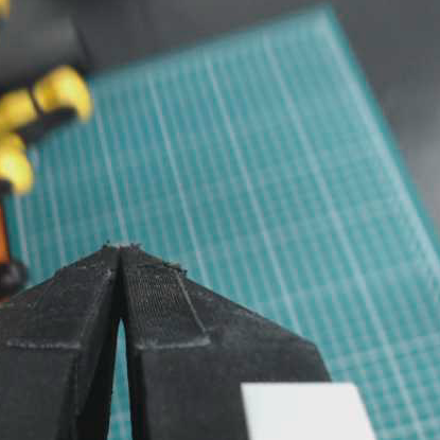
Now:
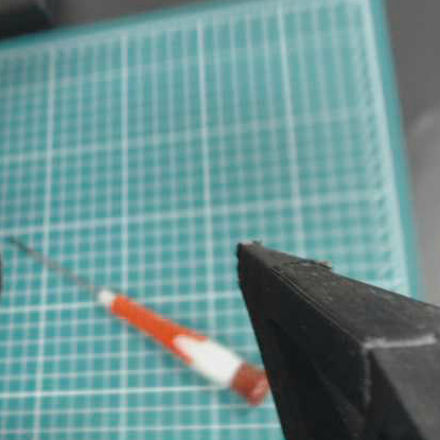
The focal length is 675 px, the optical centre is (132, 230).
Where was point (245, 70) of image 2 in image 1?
[252, 91]
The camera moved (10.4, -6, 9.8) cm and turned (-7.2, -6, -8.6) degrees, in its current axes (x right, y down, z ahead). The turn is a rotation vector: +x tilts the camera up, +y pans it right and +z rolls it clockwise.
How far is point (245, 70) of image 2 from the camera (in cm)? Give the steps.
Match in image 1: (252, 91)
Lens distortion: small
Corrected for the turn = (252, 91) rotated by (7.2, 6, 8.6) degrees = (359, 21)
Shift in x = 359 − 245 = 114 px
Pixels from centre = 359 − 132 = 227 px
Depth = (focal length × move right − pixels from centre × move ahead) ÷ shift = (675 × 10.4 − 227 × 9.8) ÷ 114 = (7020 − 2224.6) ÷ 114 = 4795.4 ÷ 114 = 42.1 cm
